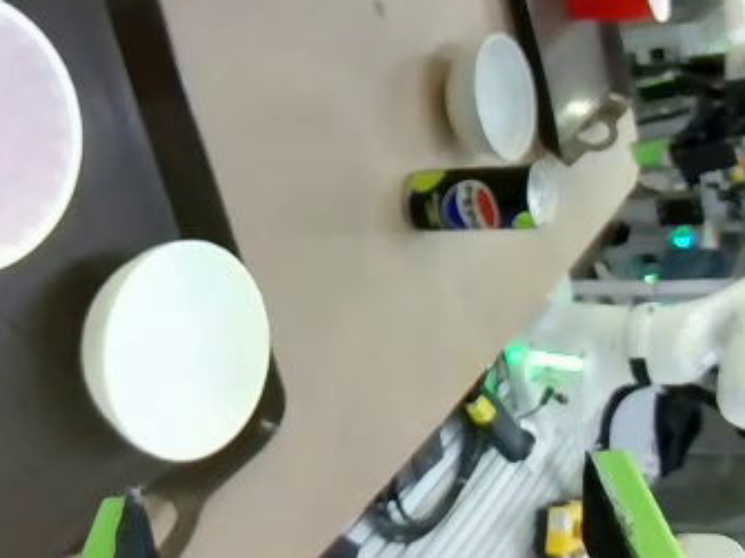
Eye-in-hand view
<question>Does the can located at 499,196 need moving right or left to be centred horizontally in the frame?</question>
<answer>left</answer>
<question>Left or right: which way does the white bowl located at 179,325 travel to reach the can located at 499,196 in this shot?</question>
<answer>right</answer>
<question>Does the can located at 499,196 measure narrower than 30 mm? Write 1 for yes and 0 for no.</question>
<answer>0</answer>
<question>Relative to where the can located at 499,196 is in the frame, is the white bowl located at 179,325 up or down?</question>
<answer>down</answer>
